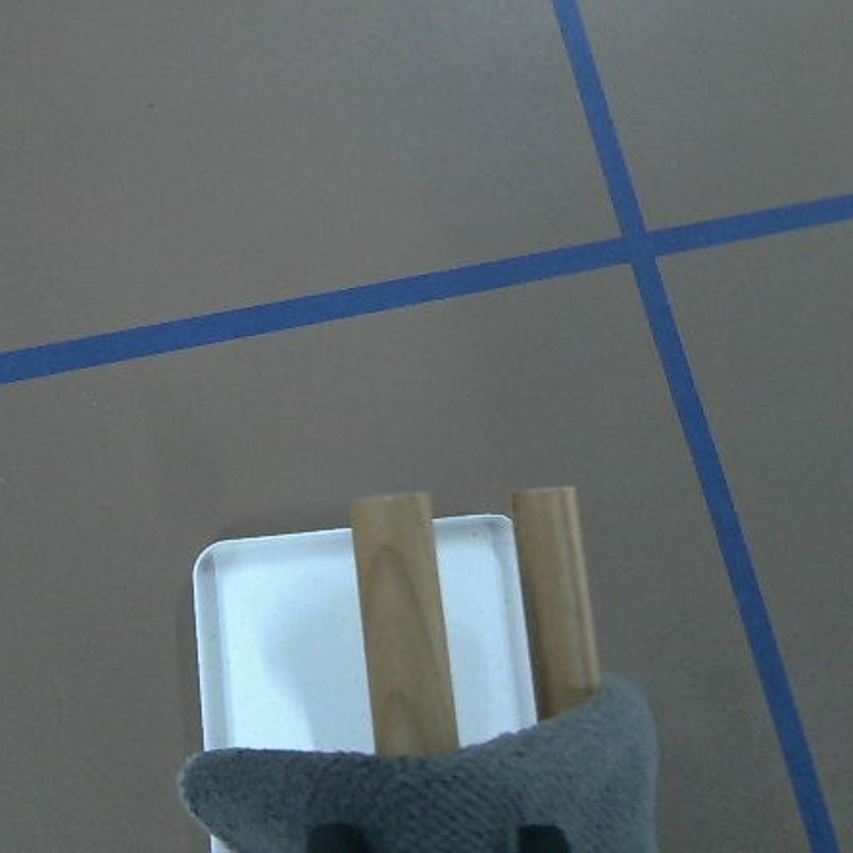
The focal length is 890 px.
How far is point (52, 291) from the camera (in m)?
0.293
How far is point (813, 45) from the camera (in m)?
0.366
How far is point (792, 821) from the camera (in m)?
0.300
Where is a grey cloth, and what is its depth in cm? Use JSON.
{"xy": [575, 775], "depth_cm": 16.1}
